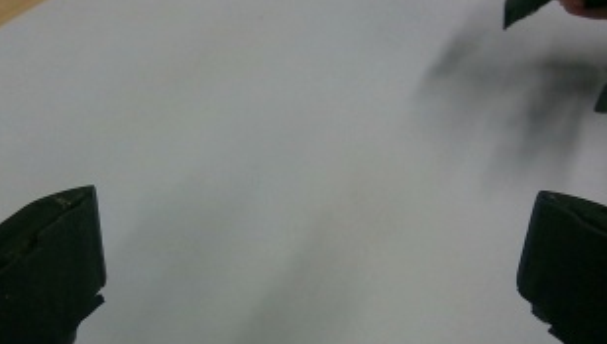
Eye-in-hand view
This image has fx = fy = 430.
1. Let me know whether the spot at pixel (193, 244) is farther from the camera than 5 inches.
Yes.
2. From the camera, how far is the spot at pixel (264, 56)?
Roughly 34.0 centimeters.
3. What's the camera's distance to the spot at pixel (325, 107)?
Roughly 31.8 centimeters.
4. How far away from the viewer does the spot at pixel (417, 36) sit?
Roughly 38.3 centimeters.
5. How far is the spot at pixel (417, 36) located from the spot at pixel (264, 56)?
Roughly 13.9 centimeters.
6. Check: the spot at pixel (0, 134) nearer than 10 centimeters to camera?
No.
